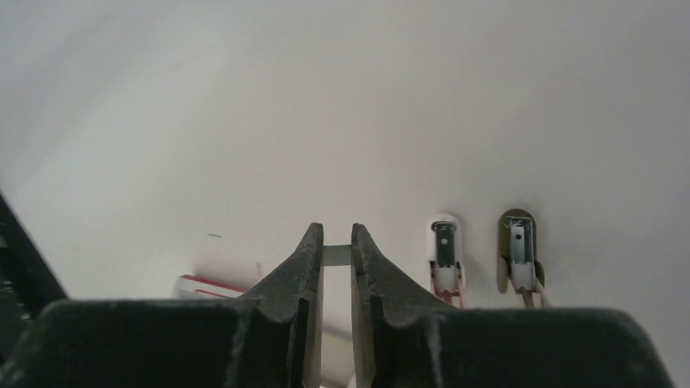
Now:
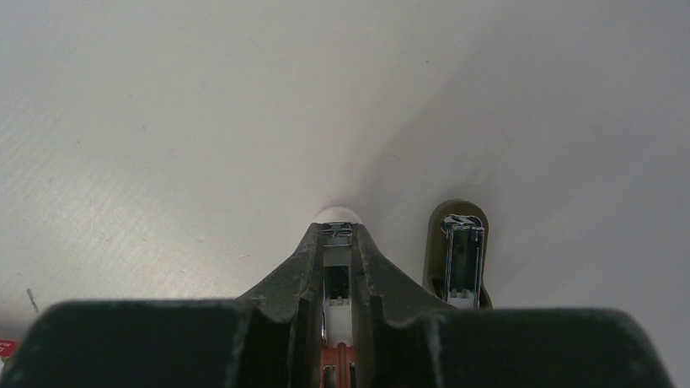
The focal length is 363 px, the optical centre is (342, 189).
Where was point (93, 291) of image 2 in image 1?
hidden
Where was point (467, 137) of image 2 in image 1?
[517, 172]
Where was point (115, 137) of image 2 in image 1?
[316, 176]
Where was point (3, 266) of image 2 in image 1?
[247, 246]
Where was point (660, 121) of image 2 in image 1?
[645, 161]
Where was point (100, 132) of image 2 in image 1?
[308, 173]
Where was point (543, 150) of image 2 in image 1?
[568, 179]
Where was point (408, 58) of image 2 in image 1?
[477, 131]
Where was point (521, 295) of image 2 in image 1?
[568, 273]
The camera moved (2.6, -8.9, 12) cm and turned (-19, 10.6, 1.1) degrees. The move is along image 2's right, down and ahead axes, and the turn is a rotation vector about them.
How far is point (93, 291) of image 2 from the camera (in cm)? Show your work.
Same point in image 1: hidden, so can't triangulate
Depth ≈ 18.0 cm
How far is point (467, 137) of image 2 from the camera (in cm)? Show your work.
Same point in image 1: (517, 172)
Lens distortion: small
With the camera's turn undone = (517, 172) rotated by (19, -10.6, -1.1) degrees = (448, 47)
Shift in y = 47 − 137 = -90 px
Pixels from centre = 47 − 189 = -142 px
Depth = (focal length × move down − pixels from centre × move ahead) ÷ shift = (363 × (-8.9) − (-142) × 12) ÷ (-90) = (-3230.7 − (-1704)) ÷ (-90) = -1526.7 ÷ (-90) = 17.0 cm
